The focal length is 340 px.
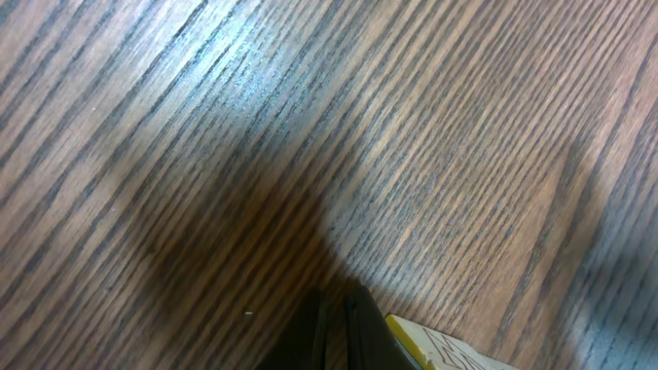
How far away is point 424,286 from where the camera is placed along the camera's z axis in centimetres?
10.4

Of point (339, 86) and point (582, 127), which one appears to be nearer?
point (339, 86)

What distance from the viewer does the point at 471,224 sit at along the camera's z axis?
0.345ft

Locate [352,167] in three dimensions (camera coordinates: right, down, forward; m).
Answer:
(0.006, -0.005, 0.094)

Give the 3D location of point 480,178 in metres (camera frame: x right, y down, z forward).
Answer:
(0.047, -0.002, 0.104)

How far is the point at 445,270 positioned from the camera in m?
0.10

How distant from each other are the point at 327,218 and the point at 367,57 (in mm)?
46

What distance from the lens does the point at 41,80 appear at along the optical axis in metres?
0.07

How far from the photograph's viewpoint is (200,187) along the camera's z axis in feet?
0.28

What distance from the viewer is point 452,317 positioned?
0.353ft

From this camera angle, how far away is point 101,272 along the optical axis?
3.24 inches

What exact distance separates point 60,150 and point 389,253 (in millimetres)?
89

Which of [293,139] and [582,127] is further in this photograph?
[582,127]

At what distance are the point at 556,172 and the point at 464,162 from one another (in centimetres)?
3.6

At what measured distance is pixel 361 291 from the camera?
0.283ft

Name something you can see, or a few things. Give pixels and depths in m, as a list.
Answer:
- yellow block (443, 353): 0.089 m

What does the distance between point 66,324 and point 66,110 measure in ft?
0.17

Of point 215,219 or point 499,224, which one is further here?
point 499,224
